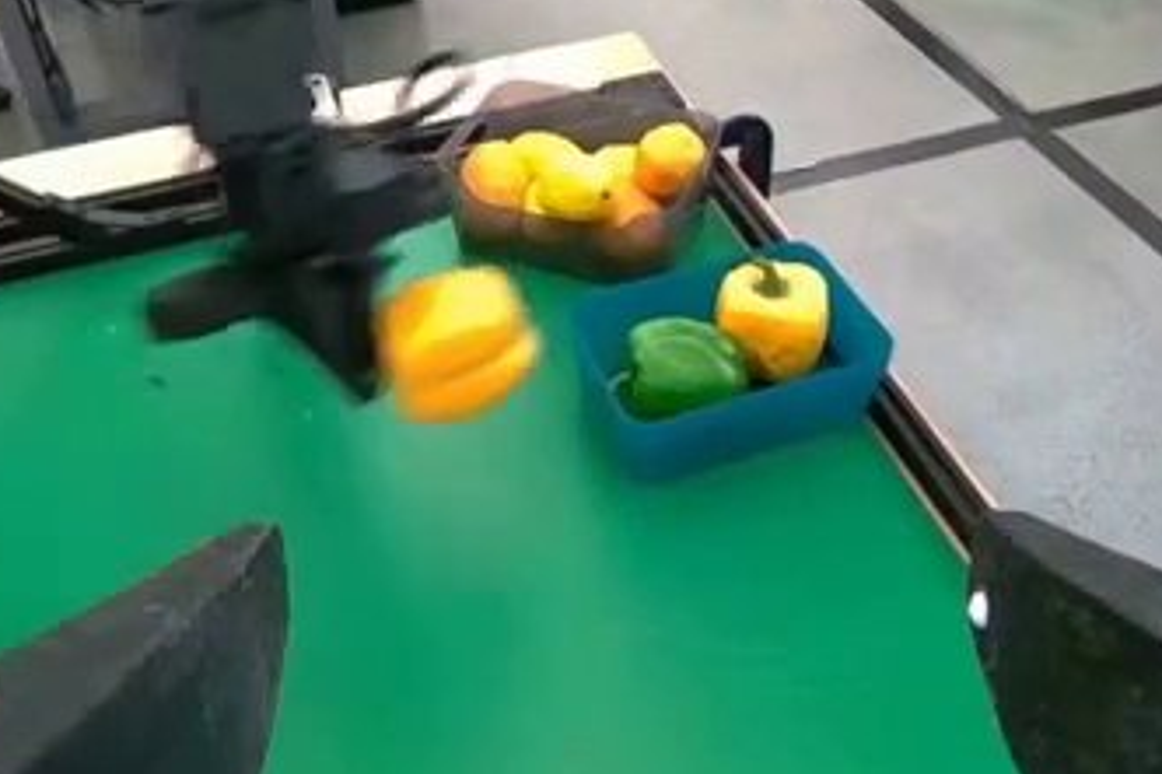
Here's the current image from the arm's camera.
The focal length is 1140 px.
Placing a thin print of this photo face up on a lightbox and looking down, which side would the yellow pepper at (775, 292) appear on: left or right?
Right.
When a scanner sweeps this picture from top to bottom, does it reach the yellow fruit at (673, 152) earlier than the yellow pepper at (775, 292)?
Yes.
